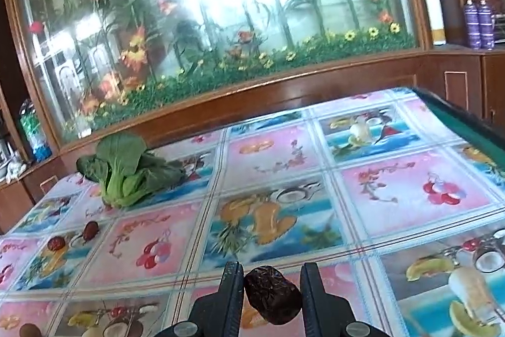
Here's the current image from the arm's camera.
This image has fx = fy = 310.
The wider of the dark wrinkled date and the leafy vegetable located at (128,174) in real life is the leafy vegetable.
The dark wrinkled date, compared to the leafy vegetable, appears on the right side in the image.
the leafy vegetable is the destination; in depth from the camera, the dark wrinkled date goes farther
